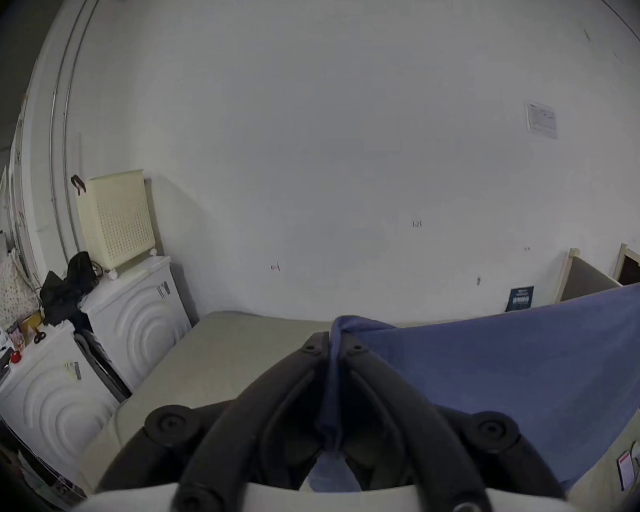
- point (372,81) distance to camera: 67.5 centimetres
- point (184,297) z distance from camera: 128.8 centimetres
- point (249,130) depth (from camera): 84.0 centimetres
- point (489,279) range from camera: 86.5 centimetres
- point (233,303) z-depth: 120.3 centimetres
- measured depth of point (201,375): 73.9 centimetres
